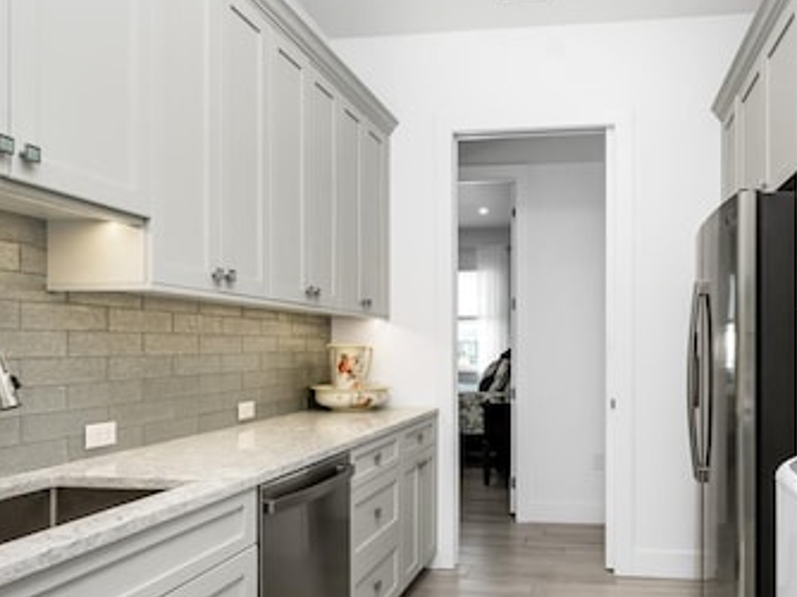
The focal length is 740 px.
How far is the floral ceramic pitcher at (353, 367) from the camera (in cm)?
387.1
